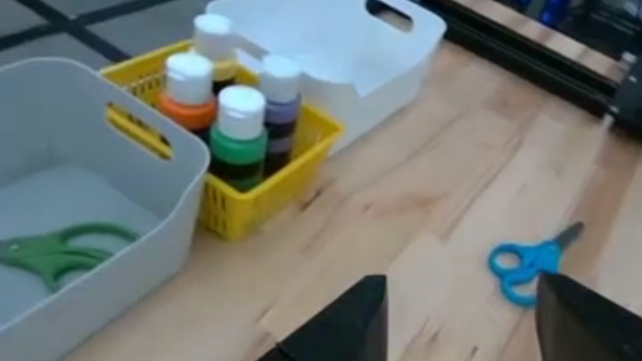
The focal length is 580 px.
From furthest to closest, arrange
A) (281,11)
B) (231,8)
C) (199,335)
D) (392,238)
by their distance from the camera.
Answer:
(281,11) → (231,8) → (392,238) → (199,335)

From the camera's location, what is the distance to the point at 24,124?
0.40m

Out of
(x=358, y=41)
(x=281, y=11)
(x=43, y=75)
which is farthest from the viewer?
(x=358, y=41)

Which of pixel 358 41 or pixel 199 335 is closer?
pixel 199 335

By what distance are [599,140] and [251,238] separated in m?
0.41

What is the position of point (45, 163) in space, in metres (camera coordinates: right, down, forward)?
(-0.181, -0.011, 0.422)

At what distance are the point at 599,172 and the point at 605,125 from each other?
9.7cm

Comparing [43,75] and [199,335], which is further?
[43,75]

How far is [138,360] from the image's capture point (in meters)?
0.33

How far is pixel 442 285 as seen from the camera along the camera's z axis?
1.328 ft

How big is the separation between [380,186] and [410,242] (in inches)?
2.48

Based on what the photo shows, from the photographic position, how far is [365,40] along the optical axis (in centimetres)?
60.5

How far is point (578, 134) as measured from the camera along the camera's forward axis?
1.960 feet

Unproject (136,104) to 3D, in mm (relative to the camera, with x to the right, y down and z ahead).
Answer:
(-108, -45, 370)

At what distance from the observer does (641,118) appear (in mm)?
604

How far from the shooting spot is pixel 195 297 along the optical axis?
367mm

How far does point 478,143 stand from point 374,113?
114 millimetres

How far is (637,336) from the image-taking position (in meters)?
0.07

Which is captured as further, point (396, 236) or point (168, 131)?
point (396, 236)

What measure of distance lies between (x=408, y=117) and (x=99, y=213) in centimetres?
29.0

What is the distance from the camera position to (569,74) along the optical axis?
67.2cm

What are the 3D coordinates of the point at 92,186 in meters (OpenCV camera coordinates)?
(-0.151, 0.005, 0.420)

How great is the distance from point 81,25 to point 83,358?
2.10m
